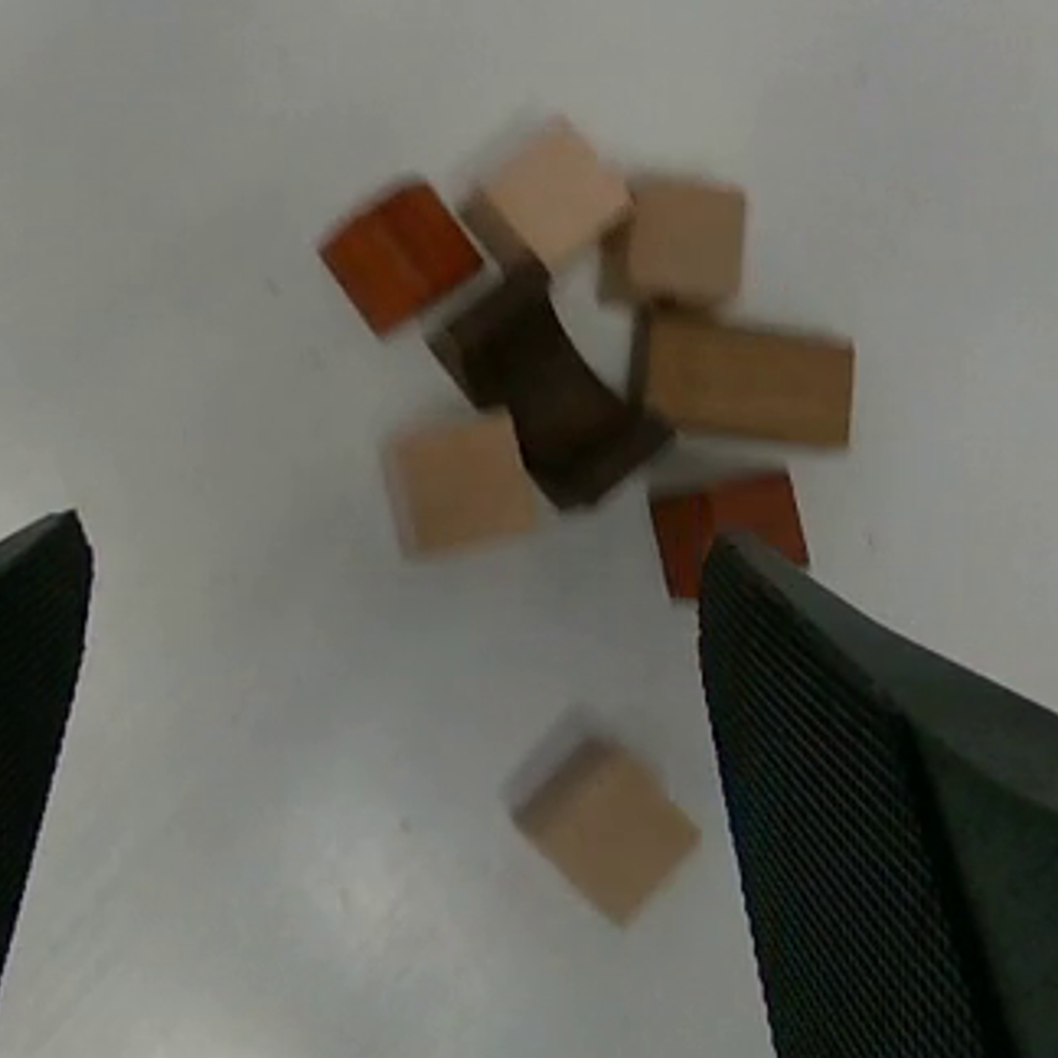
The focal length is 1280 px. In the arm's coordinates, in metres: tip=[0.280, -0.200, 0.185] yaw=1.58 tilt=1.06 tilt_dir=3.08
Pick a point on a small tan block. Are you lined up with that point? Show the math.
Small tan block: pixel (605, 821)
Where the gripper would land if lowered vertically: (323, 585)
Error right in the picture ≈ 0.067 m
Error up in the picture ≈ -0.055 m
Picture right, in the arm's axes = (cos(yaw), sin(yaw)) = (cos(1.58), sin(1.58)) = (-0.009, 1.000)
Picture up, in the arm's axes = (-sin(yaw), cos(yaw)) = (-1.000, -0.009)
Move = error right × picture right + error up × picture up = 0.067 × (-0.009, 1.000) + (-0.055) × (-1.000, -0.009) = (0.054, 0.067) m
Goal = tip + move = (0.280, -0.200) + (0.054, 0.067) = (0.334, -0.133) m
Length of the move = √(0.054² + 0.067²) = 0.086 m
Lined up (within 0.02 m)? 0.086 ≥ 0.02, so no
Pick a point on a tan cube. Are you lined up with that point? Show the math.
Tan cube: pixel (677, 256)
Where the gripper would land if lowered vertically: (323, 585)
Error right in the picture ≈ 0.085 m
Error up in the picture ≈ 0.083 m
Picture right, in the arm's axes = (cos(yaw), sin(yaw)) = (cos(1.58), sin(1.58)) = (-0.009, 1.000)
Picture up, in the arm's axes = (-sin(yaw), cos(yaw)) = (-1.000, -0.009)
Move = error right × picture right + error up × picture up = 0.085 × (-0.009, 1.000) + 0.083 × (-1.000, -0.009) = (-0.084, 0.084) m
Goal = tip + move = (0.280, -0.200) + (-0.084, 0.084) = (0.196, -0.116) m
Length of the move = √((-0.084)² + 0.084²) = 0.119 m
Lined up (within 0.02 m)? 0.119 ≥ 0.02, so no
